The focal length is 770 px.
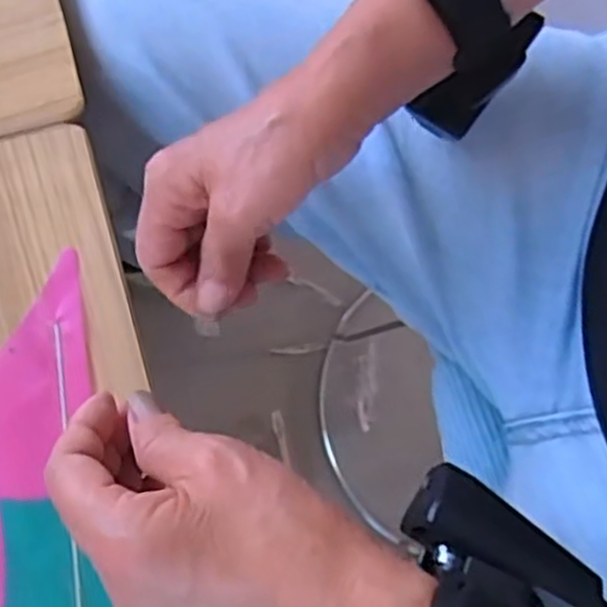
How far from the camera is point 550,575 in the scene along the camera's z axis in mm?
317

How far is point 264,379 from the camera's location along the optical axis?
0.914 meters

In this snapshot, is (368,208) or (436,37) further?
(368,208)

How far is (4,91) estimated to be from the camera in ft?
1.308

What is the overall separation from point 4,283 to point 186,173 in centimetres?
12.8

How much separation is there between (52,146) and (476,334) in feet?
0.831

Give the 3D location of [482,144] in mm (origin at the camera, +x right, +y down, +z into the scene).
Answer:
(91, -84, 416)

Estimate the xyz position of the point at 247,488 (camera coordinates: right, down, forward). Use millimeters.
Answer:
(-22, 66, 286)

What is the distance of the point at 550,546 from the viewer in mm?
322

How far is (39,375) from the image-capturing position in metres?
0.386

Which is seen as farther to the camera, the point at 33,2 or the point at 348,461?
the point at 348,461

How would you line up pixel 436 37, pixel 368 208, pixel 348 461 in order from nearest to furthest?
pixel 436 37
pixel 368 208
pixel 348 461

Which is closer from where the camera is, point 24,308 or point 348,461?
point 24,308

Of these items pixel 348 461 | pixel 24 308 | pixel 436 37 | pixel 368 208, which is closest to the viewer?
pixel 436 37

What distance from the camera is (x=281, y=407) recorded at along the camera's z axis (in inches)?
36.01

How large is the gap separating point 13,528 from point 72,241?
14.7cm

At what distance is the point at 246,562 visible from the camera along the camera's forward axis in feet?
0.914

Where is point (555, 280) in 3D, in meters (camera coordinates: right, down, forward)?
(0.126, -0.013, 0.419)

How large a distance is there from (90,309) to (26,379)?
4.8 centimetres

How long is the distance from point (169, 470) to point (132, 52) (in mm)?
240

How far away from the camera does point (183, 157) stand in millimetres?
334

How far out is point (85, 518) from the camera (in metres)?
0.283

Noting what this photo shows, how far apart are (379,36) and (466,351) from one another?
199 millimetres
